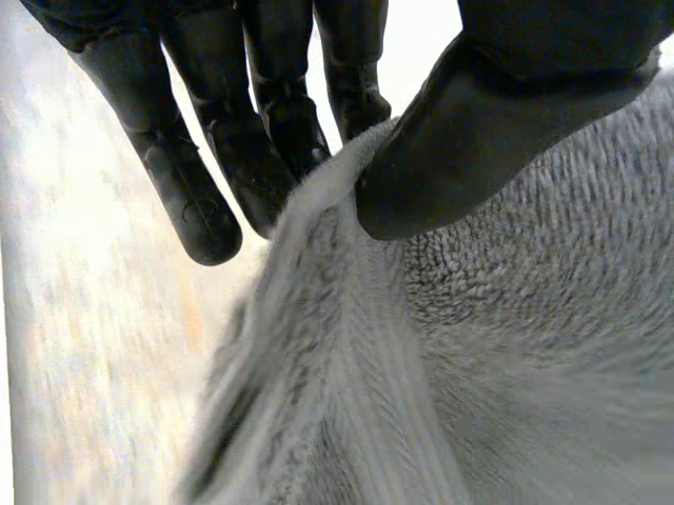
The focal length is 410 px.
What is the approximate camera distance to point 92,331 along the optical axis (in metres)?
0.521

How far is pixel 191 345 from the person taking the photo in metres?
0.521

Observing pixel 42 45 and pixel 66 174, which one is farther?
pixel 42 45

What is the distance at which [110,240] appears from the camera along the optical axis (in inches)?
22.46

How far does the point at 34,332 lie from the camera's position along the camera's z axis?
519 millimetres

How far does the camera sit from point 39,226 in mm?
576

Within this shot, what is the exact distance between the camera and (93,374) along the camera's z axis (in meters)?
0.502

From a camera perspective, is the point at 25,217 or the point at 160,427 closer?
the point at 160,427

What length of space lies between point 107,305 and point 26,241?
15.9 cm

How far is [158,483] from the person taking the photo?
461mm

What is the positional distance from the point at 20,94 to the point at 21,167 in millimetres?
151

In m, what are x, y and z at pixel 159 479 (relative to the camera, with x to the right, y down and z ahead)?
(-0.202, 0.253, 0.463)

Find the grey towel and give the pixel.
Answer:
(504, 347)

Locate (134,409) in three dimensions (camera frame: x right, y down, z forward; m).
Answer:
(-0.243, 0.184, 0.489)

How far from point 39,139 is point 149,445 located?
0.494 metres

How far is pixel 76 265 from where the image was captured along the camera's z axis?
1.819ft

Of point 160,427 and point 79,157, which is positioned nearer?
point 160,427

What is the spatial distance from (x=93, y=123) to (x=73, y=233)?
19.3 cm
